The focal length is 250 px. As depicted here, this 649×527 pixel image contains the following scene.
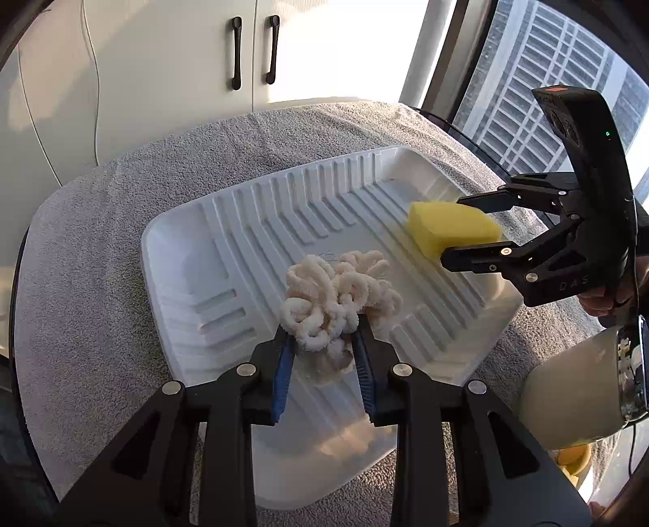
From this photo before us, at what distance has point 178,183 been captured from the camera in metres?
0.21

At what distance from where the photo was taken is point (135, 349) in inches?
4.93

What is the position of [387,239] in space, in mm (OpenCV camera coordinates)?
(54, -16, 205)

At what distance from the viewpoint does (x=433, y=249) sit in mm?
172

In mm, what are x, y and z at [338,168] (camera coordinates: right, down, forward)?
(14, -80, 213)

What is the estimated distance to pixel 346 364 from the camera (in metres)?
0.10

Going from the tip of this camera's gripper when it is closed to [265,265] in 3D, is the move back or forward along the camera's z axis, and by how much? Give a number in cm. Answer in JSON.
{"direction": "forward", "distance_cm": 4.5}

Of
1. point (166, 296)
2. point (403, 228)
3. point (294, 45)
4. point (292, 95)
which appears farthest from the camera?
point (292, 95)

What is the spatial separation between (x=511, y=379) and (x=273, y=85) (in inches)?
20.51

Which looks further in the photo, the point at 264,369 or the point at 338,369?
the point at 338,369

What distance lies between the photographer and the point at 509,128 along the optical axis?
61.2 centimetres

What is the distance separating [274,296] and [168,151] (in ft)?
0.78

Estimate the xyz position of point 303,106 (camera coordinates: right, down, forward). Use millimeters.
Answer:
(-30, -237, 337)

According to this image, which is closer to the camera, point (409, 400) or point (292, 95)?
point (409, 400)

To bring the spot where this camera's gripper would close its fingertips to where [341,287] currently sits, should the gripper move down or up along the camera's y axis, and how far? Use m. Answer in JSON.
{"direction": "up", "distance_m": 0.022}

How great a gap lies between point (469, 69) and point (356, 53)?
329 mm

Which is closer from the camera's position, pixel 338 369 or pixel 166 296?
pixel 338 369

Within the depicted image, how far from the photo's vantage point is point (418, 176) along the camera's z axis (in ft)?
0.81

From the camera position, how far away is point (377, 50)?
0.39m

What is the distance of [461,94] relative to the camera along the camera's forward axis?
1.631ft

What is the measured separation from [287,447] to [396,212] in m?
0.21

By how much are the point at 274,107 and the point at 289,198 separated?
31.1 centimetres

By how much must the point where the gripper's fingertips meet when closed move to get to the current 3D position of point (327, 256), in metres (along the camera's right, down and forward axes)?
(0.004, -0.037, 0.057)

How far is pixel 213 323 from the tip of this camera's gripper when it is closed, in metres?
0.07

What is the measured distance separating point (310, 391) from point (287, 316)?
0.203 ft

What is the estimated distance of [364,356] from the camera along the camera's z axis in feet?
0.29

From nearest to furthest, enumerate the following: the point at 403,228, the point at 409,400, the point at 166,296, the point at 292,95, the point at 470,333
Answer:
the point at 409,400
the point at 166,296
the point at 470,333
the point at 403,228
the point at 292,95
